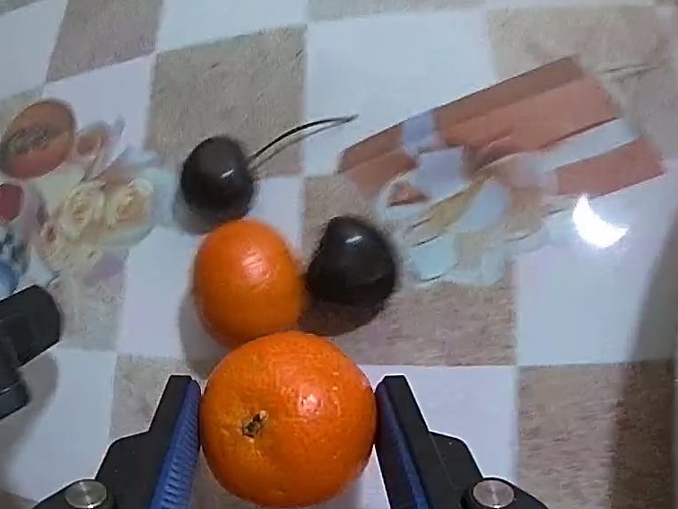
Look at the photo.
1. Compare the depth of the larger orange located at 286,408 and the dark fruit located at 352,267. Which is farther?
dark fruit
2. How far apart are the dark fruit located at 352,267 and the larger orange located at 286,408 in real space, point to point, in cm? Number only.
5.4
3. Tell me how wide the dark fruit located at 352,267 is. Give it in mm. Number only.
23
